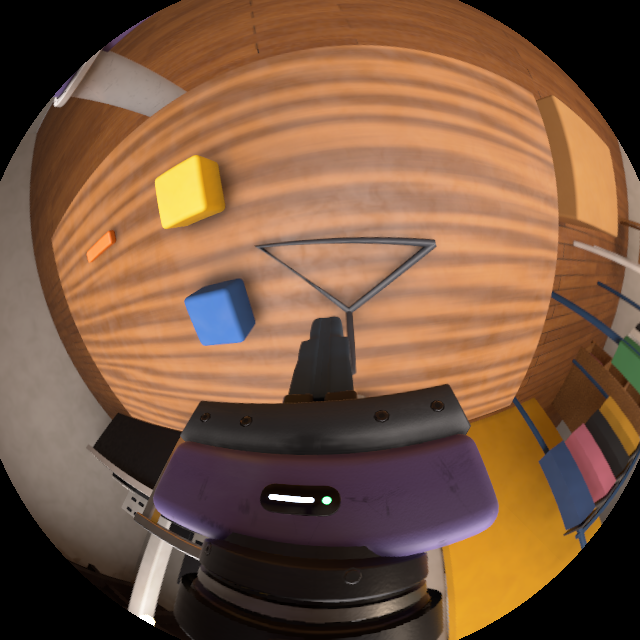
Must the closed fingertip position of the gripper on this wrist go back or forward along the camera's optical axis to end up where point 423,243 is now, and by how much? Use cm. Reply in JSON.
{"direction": "forward", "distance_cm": 8.9}

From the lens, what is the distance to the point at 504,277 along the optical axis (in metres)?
0.257

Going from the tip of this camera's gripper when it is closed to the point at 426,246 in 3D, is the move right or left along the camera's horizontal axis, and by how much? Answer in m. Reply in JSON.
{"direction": "right", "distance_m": 0.136}

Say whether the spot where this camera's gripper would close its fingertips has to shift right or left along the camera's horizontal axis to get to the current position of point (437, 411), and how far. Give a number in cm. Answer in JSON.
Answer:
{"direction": "right", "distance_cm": 2.8}

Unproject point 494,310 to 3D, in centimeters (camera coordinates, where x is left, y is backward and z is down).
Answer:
(-31.2, -28.5, -1.7)

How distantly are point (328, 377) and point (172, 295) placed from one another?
0.355m

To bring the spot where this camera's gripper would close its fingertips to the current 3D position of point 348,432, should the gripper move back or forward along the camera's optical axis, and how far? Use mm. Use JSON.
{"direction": "back", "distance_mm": 100}

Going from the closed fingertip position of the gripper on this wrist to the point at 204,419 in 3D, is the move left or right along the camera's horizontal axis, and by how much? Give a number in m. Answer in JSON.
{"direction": "left", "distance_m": 0.048}

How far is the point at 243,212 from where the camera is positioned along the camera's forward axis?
24.9cm

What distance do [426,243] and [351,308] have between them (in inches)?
5.46

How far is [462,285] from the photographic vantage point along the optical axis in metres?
0.273

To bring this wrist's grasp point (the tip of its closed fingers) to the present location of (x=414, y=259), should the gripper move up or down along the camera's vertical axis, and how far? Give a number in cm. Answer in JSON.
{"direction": "up", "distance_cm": 9.1}

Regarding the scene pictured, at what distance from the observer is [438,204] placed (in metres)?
0.225

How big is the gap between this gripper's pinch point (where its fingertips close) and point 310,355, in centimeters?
4.8

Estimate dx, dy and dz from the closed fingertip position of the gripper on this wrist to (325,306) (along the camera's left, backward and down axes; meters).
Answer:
(-0.001, -0.152, -0.030)

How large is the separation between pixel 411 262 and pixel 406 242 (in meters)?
0.028

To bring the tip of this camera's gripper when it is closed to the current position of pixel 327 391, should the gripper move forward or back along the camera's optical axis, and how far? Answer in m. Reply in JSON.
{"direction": "back", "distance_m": 0.071}

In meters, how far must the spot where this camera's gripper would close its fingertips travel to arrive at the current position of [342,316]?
0.160

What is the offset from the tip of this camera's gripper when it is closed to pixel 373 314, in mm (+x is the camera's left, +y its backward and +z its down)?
(-73, -152, -18)

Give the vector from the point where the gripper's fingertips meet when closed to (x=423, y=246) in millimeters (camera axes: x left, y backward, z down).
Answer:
(-132, -94, -109)
